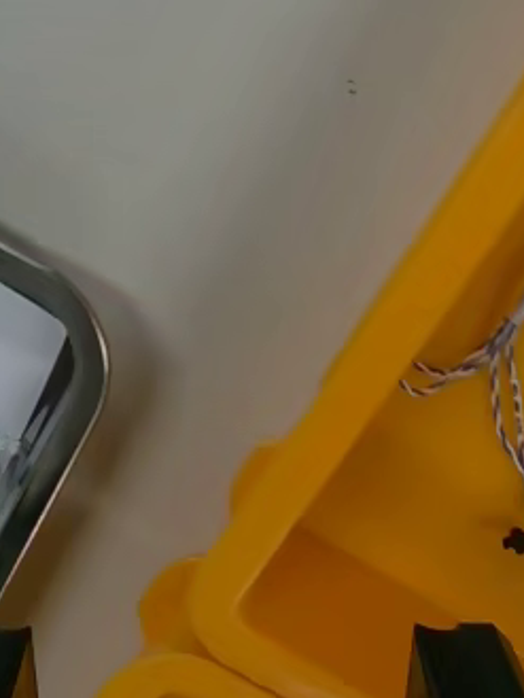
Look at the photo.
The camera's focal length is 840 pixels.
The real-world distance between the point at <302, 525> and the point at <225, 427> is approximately 4.8 cm.
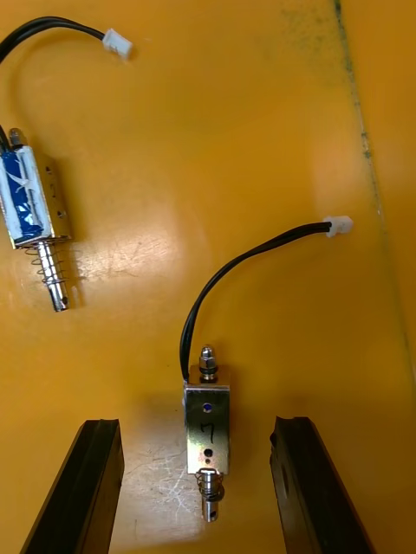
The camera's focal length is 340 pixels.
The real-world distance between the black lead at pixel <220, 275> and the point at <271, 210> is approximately 2.9 cm.
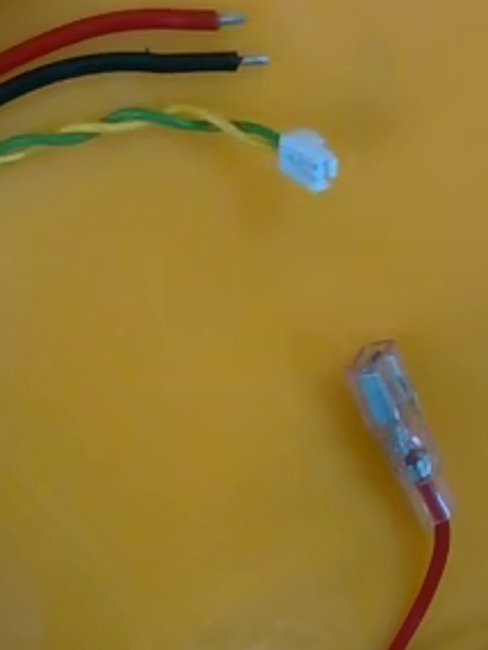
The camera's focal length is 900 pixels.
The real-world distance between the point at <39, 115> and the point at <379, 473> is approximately 5.8 cm.
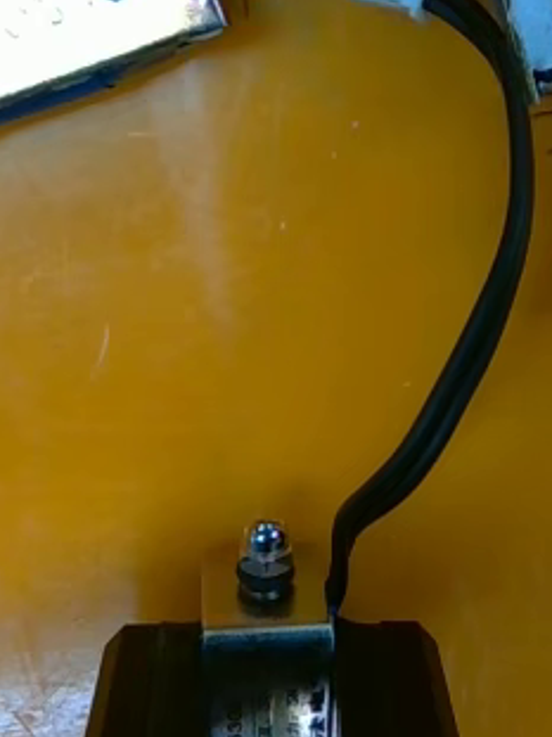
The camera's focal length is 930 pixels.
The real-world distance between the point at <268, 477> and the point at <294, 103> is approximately 4.2 cm.
